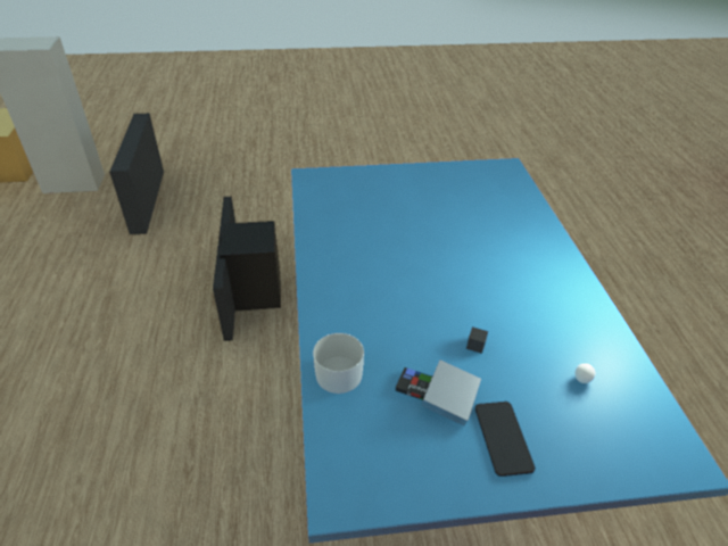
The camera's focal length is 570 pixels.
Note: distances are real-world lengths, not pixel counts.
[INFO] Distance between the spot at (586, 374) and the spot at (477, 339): 0.23 meters
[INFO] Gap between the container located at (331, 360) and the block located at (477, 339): 0.23 meters
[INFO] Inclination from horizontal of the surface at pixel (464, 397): 11 deg
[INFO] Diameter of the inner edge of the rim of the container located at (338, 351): 0.10 meters
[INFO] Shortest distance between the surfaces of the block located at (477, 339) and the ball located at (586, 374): 0.19 meters
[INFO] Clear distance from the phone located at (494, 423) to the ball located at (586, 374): 0.16 meters
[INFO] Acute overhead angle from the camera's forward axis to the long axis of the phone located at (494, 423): 8 deg
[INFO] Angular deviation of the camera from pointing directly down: 49 deg
